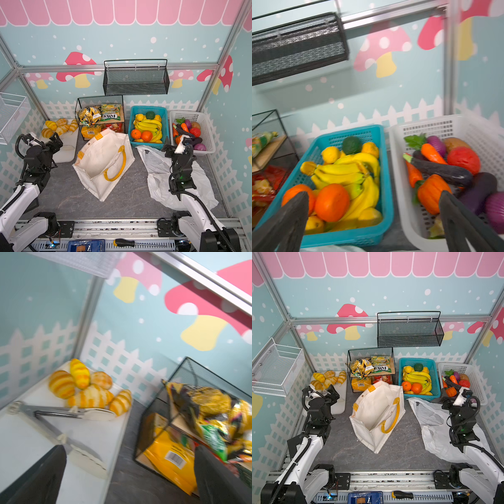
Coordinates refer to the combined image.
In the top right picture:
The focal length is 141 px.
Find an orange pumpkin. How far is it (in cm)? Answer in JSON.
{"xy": [430, 191], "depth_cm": 29.3}
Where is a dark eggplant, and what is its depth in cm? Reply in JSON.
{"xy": [442, 172], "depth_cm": 33.3}
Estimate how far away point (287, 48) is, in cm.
40.8
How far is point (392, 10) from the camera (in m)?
0.396
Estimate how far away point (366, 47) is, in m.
0.455
